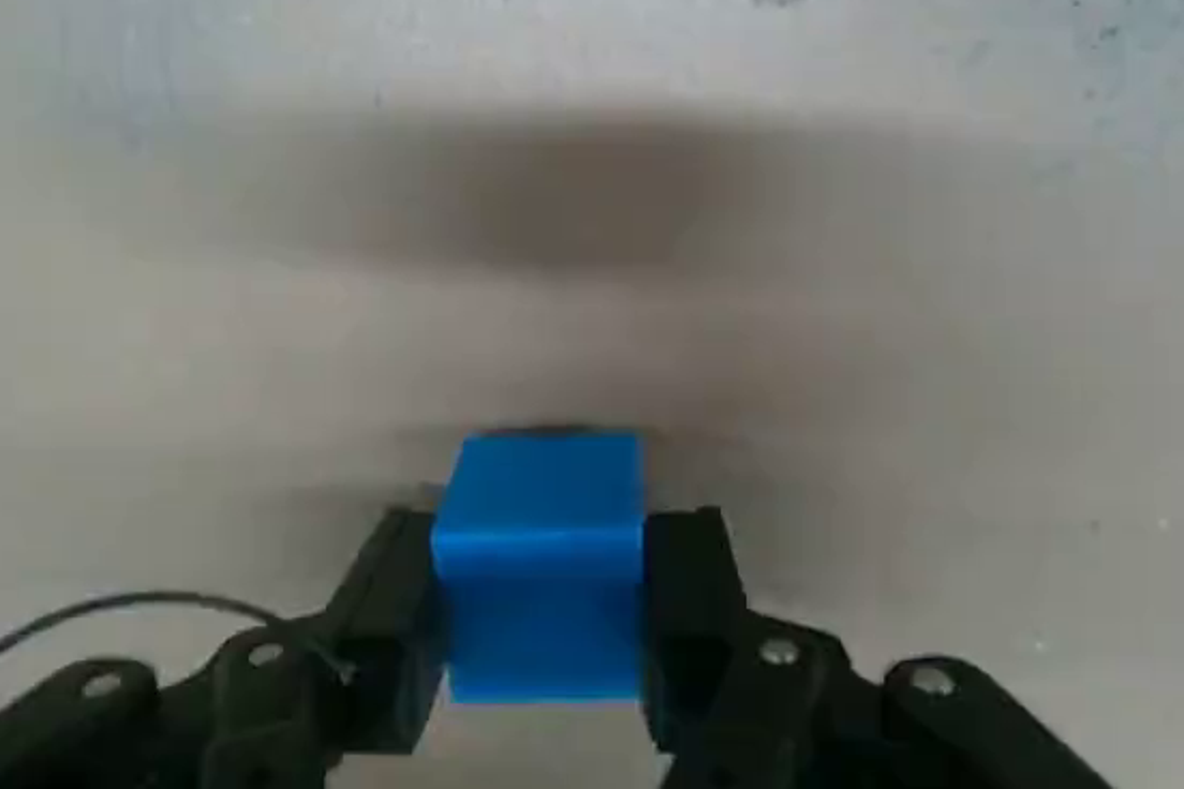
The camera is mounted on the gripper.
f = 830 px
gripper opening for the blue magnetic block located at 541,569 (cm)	3.2
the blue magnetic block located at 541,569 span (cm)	4.7
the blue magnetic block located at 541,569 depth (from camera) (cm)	12.6
